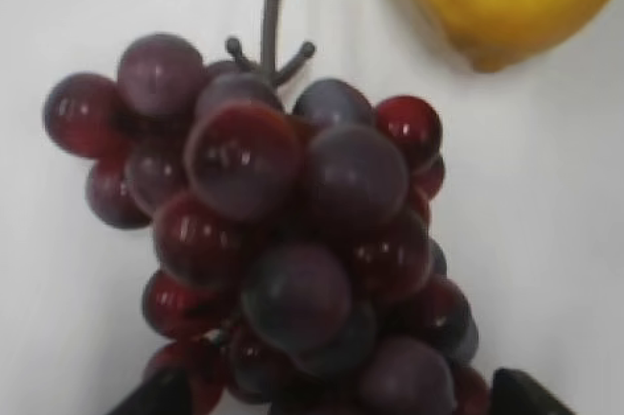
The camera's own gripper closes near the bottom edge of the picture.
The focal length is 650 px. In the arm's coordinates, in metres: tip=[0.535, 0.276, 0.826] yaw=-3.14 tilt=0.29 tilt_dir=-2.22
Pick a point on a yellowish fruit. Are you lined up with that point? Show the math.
Yellowish fruit: at (505, 4)
Going straight down, the gripper lands at: (337, 412)
Gap right in the image ~ 0.039 m
Gap up in the image ~ 0.078 m
Image right, in the arm's axes = (cos(yaw), sin(yaw)) = (cos(-3.14), sin(-3.14)) = (-1.000, -0.002)
Image up, in the arm's axes = (-sin(yaw), cos(yaw)) = (0.002, -1.000)
Move = gap right * image right + gap up * image up = 0.039 * (-1.000, -0.002) + 0.078 * (0.002, -1.000) = (-0.039, -0.078) m
Goal = tip + move = (0.535, 0.276) + (-0.039, -0.078) = (0.496, 0.198) m
Distance to move = sqrt((-0.039)**2 + (-0.078)**2) = 0.087 m
Lined up (within 0.02 m)? 0.087 >= 0.02, so no
